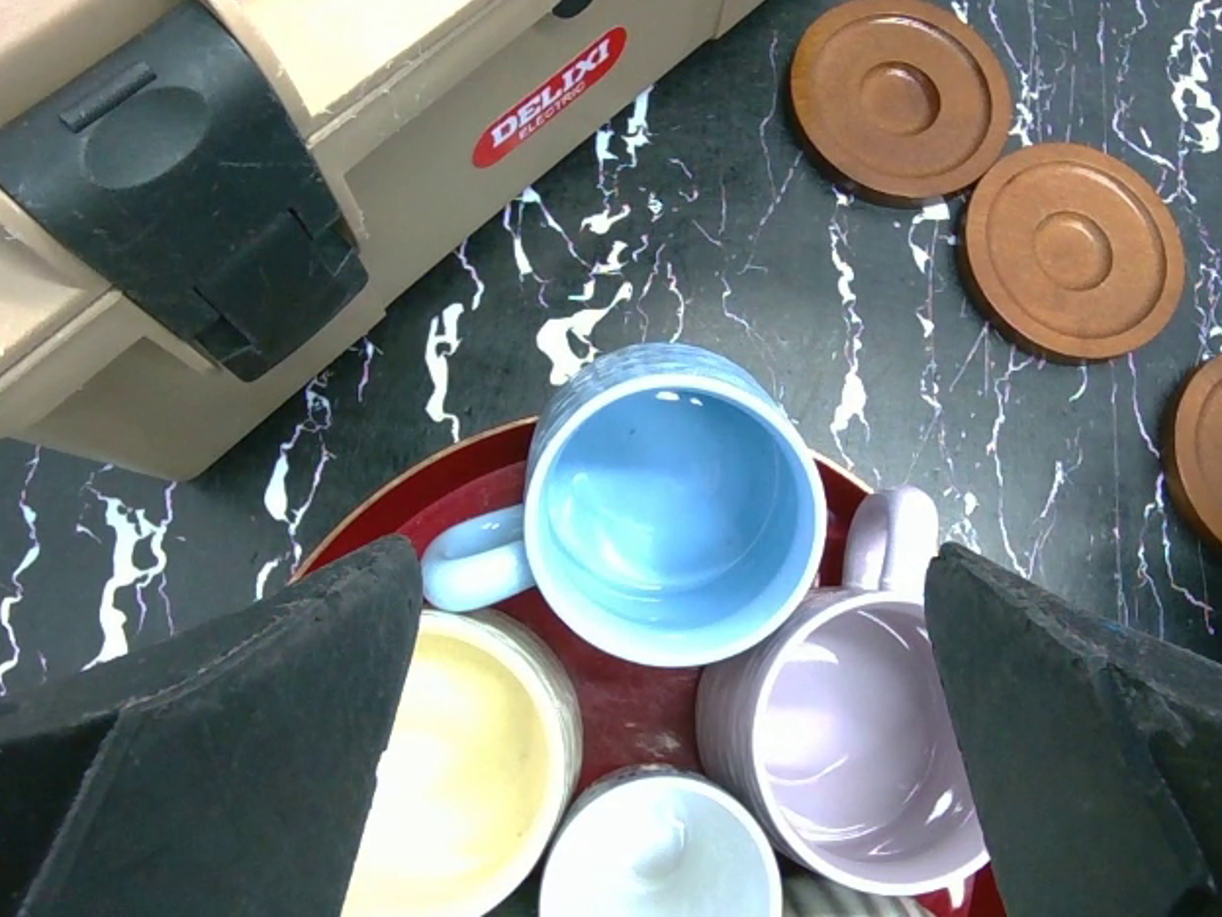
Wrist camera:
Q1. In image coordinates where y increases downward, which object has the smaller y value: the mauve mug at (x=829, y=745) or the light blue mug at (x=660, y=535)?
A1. The light blue mug

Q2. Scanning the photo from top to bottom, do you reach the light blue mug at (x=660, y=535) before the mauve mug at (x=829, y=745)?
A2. Yes

